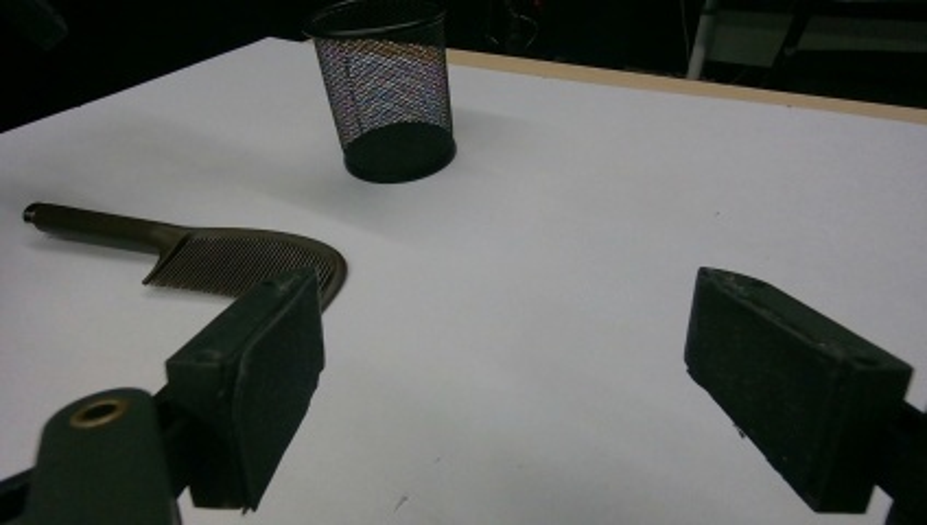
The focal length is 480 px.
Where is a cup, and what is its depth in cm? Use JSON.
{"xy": [377, 38], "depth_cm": 26.1}
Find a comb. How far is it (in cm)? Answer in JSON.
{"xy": [217, 261], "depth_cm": 26.2}
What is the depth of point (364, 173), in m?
0.326
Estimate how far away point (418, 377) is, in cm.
20.4
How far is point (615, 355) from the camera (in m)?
0.204
